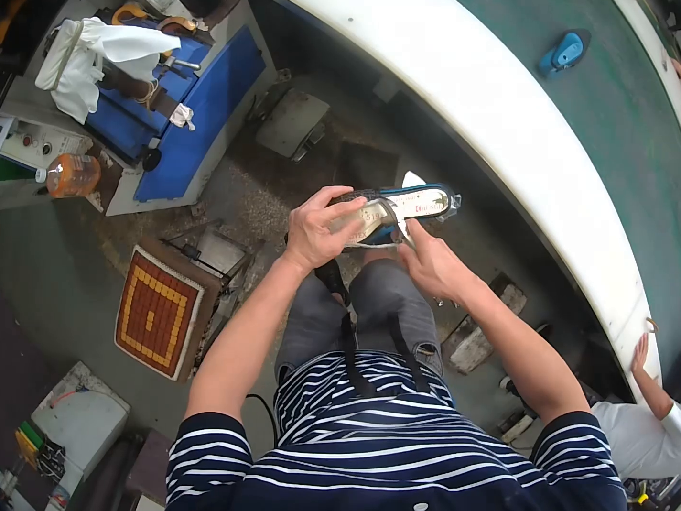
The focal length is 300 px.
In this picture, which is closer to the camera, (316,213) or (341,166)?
(316,213)

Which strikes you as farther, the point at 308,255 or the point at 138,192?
the point at 138,192

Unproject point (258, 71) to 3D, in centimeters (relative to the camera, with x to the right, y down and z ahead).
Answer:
(-29.7, -62.4, 83.7)

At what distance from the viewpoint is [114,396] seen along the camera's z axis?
1357mm

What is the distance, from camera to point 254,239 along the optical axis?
1252 mm

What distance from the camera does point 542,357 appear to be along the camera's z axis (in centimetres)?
29.5

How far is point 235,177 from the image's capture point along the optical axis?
3.892ft

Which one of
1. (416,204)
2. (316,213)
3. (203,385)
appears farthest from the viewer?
(416,204)

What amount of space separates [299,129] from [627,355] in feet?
5.18

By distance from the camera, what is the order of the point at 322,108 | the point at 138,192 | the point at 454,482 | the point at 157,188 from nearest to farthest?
the point at 454,482 < the point at 138,192 < the point at 157,188 < the point at 322,108

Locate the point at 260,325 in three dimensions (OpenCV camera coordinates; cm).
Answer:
(-11.1, 9.5, 38.6)

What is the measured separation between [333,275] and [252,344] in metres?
0.90

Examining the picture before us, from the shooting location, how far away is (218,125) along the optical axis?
0.85m

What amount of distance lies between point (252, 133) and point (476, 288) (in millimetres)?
1089

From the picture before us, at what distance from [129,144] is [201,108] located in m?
0.23

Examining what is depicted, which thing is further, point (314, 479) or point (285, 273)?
point (285, 273)

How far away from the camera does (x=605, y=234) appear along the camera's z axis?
0.54 m

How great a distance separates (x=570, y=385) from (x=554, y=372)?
3.4cm

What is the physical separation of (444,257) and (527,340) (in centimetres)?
16.0

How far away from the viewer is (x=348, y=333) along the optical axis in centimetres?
57.0

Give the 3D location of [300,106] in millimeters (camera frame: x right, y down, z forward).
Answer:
(-162, -558, 1003)

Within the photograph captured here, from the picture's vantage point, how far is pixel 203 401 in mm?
298

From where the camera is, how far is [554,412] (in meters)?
0.27
